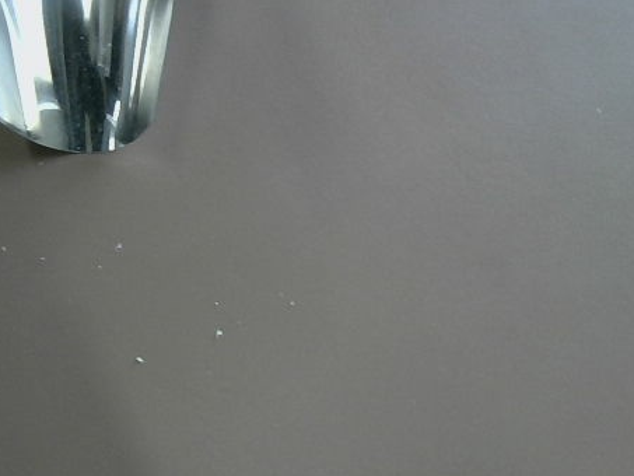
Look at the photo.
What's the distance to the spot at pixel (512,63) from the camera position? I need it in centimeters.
The spot at pixel (512,63) sits about 32.5 cm away.
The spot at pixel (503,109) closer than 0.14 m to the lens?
No.
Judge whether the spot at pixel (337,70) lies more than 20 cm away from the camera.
Yes.
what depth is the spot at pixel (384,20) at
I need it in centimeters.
The depth is 31.5 cm.
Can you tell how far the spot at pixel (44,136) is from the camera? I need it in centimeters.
Around 28.4 cm.
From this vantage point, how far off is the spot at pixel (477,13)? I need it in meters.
Somewhere near 0.321 m.
